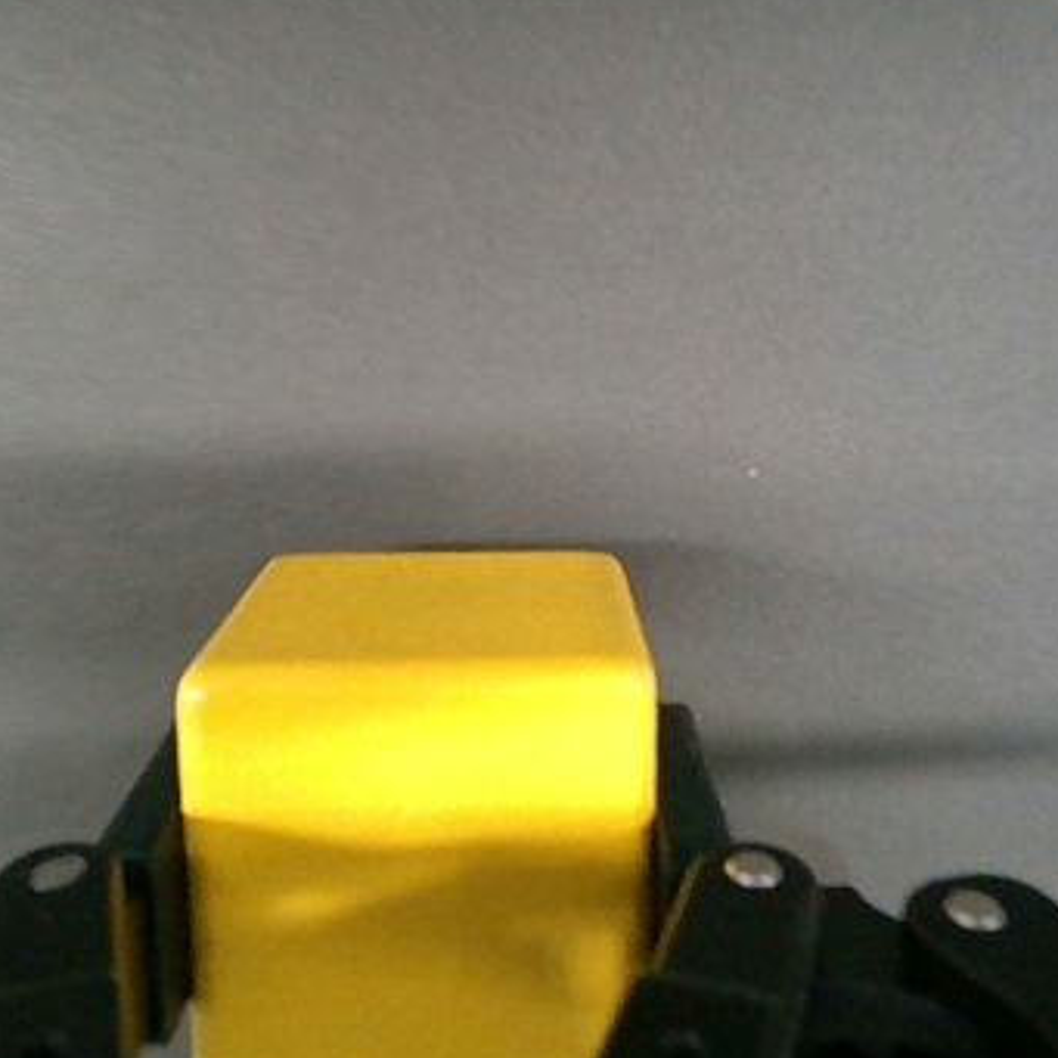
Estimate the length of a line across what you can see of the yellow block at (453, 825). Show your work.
Actual size ~ 4.7 cm
Opposite edges: (187, 825), (646, 825)
Size in pixels = 646 - 187 = 459 px
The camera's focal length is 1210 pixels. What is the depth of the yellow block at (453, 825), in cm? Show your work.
Depth = focal length * actual size / size in pixels = 1210 * 4.7 / 459 = 12.4 cm
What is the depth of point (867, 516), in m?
0.185
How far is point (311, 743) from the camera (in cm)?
12.0
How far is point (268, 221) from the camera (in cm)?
18.6
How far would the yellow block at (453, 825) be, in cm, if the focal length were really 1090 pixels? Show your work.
Depth = focal length * actual size / size in pixels = 1090 * 4.7 / 459 = 11.2 cm
